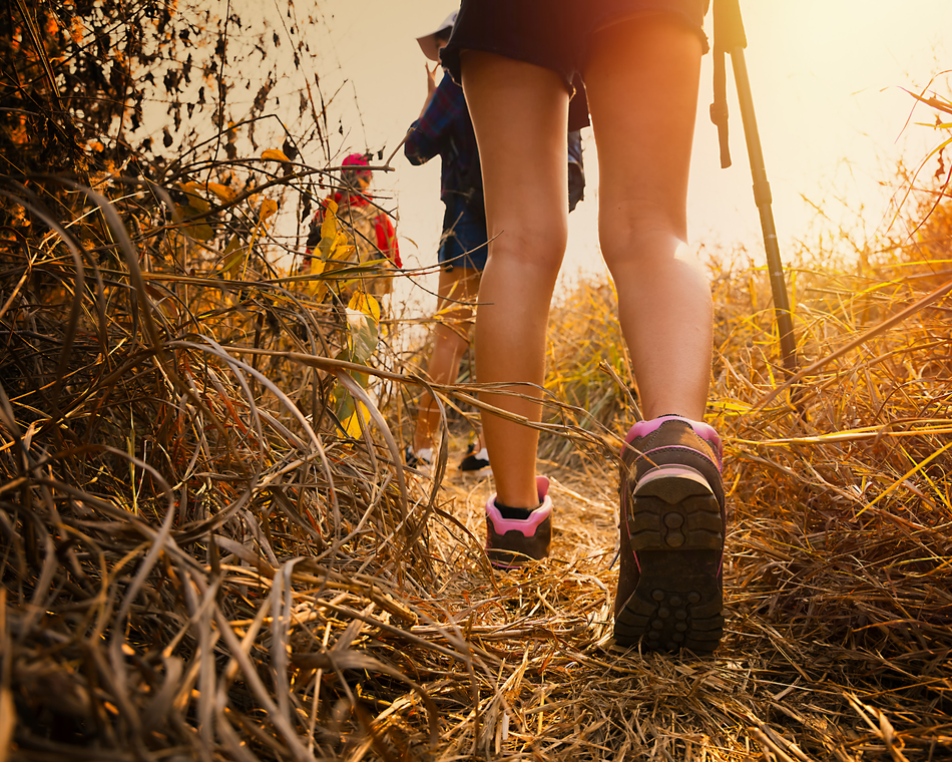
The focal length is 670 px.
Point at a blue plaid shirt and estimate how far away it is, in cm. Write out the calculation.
Pixel: (444, 137)
Edge pixels: (444, 75), (446, 203)
Apparent size = sqrt((446 - 444)**2 + (203 - 75)**2) = 128 px
Real size ~ 41.6 cm
Depth = focal length * real size / apparent size = 670 * 41.6 / 128 = 217.8 cm
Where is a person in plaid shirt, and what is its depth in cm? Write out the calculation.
Pixel: (456, 238)
Edge pixels: (452, 13), (464, 470)
Apparent size = sqrt((464 - 452)**2 + (470 - 13)**2) = 457 px
Real size ~ 153.8 cm
Depth = focal length * real size / apparent size = 670 * 153.8 / 457 = 225.5 cm
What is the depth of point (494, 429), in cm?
122.3
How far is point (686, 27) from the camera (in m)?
1.123
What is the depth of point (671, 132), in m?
1.118
